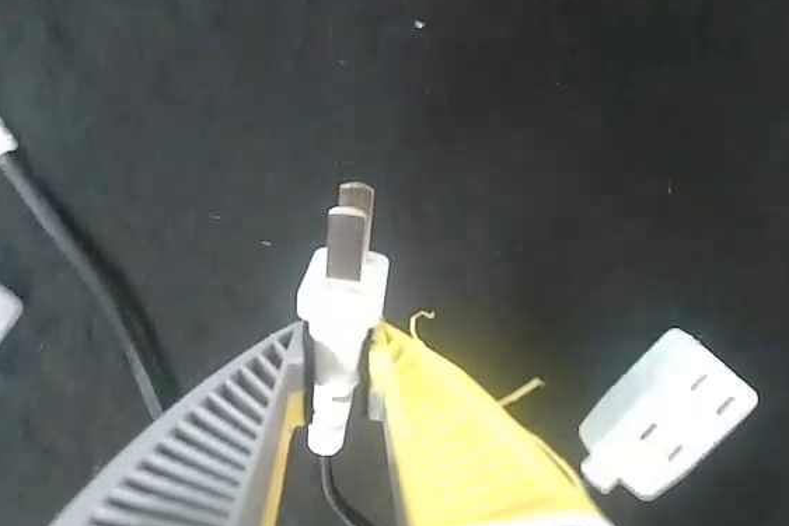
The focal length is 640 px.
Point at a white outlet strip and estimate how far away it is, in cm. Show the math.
Pixel: (669, 414)
Endpoints: (595, 486), (720, 361)
Size in the image = sqrt((720 - 595)**2 + (486 - 361)**2) = 177 px
Physical size ~ 5.6 cm
Depth = focal length * physical size / size in the image = 640 * 5.6 / 177 = 20.2 cm
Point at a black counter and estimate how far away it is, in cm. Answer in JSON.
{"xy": [624, 94], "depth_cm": 19.9}
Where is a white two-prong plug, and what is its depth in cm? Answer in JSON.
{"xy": [339, 293], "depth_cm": 12.3}
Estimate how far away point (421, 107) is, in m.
0.20
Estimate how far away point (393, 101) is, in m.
0.20
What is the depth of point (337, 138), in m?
0.20
